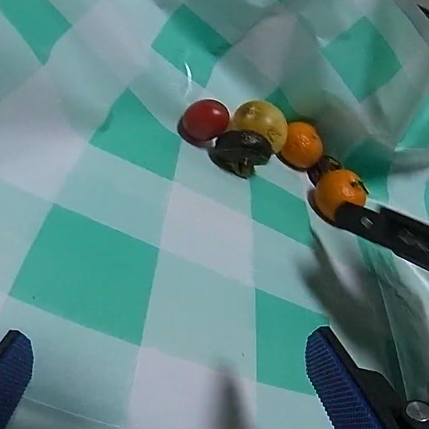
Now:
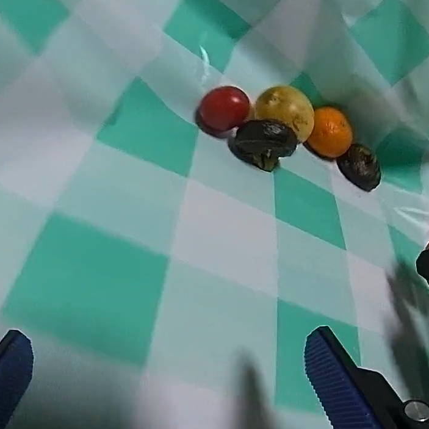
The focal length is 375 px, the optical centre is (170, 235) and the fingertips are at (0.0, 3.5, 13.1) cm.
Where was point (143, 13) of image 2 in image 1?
[134, 29]
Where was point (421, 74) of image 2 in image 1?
[387, 91]
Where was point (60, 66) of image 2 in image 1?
[60, 75]
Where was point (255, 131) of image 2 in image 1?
[234, 141]
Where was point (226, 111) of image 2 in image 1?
[207, 122]
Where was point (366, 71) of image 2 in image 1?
[336, 88]
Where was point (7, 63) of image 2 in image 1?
[14, 68]
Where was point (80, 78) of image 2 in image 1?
[77, 86]
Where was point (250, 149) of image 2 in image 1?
[228, 157]
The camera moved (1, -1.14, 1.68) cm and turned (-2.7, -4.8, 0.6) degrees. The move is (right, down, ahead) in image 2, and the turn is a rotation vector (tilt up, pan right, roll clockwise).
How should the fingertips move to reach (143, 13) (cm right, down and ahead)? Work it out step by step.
In image 1: (134, 29)
Lens distortion: too large to triangulate
Depth ≈ 22.0 cm
Right of the camera ≈ -1.8 cm
Down from the camera ≈ -14.9 cm
From the fingertips = (right, down, depth) − fingertips = (-1.8, -14.9, 22.0) − (0.0, 3.5, 13.1) = (-1.8, -18.4, 8.9) cm
Between the fingers? no
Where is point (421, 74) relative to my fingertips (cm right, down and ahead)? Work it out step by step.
In image 1: (387, 91)
Lens distortion: too large to triangulate
Depth ≈ 21.9 cm
Right of the camera ≈ 19.1 cm
Down from the camera ≈ -12.2 cm
From the fingertips = (right, down, depth) − fingertips = (19.1, -12.2, 21.9) − (0.0, 3.5, 13.1) = (19.1, -15.7, 8.8) cm
Between the fingers? no
